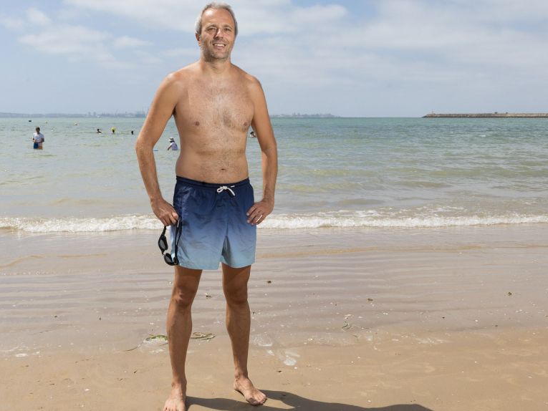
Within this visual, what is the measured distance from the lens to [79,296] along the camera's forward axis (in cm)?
510

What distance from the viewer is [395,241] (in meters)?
8.01

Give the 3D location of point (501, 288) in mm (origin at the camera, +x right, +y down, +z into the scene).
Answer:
(2296, 846, 5517)

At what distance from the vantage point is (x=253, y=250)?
3000mm

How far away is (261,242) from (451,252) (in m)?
2.63

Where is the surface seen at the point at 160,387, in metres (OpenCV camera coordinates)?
(-0.71, 1.13, 3.25)

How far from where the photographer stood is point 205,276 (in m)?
5.73

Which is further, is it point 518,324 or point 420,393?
point 518,324

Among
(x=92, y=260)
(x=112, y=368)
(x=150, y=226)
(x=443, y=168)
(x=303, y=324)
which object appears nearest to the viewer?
(x=112, y=368)

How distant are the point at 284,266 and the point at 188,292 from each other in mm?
3450

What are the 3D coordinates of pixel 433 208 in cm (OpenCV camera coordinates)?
(336, 5, 1146)

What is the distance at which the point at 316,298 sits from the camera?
5.13m

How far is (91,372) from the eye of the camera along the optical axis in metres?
3.41

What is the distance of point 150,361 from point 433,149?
1174 inches

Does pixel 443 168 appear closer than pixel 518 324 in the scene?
No

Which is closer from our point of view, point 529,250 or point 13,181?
point 529,250

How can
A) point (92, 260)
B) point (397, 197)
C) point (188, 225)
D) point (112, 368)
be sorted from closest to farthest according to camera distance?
point (188, 225), point (112, 368), point (92, 260), point (397, 197)

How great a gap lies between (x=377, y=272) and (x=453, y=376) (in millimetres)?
2687

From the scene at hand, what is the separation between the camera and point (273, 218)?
991cm

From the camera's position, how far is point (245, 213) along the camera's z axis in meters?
2.97

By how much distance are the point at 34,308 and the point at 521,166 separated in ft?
65.8

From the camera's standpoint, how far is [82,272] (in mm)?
6039

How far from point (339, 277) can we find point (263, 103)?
3.28m
